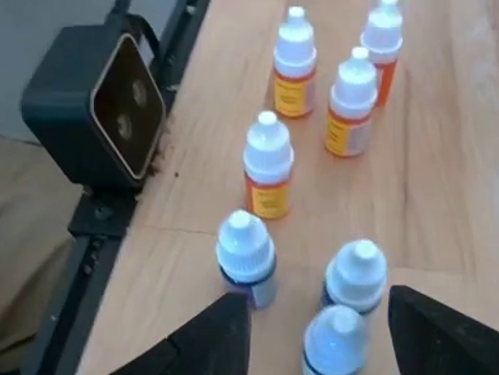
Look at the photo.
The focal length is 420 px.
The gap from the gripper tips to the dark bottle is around 1.2 cm.
